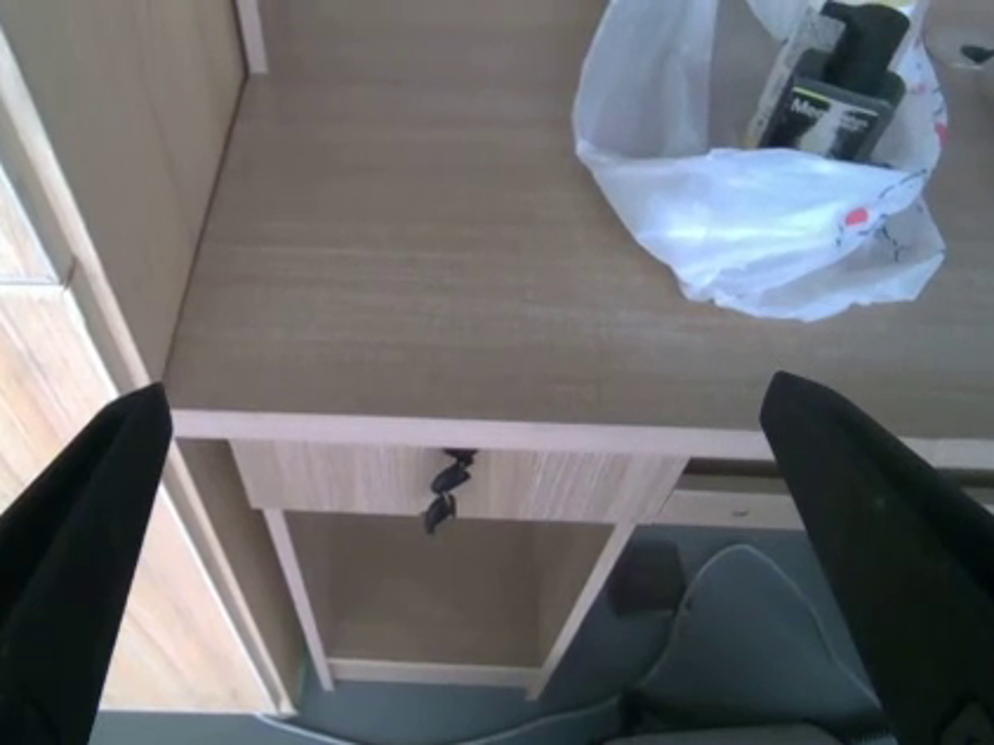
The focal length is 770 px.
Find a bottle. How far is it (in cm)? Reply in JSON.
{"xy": [844, 93], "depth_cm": 45.0}
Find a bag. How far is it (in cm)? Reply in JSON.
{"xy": [792, 234], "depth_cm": 43.6}
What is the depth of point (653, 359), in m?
0.466
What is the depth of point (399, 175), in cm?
55.6
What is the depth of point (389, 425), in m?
0.443
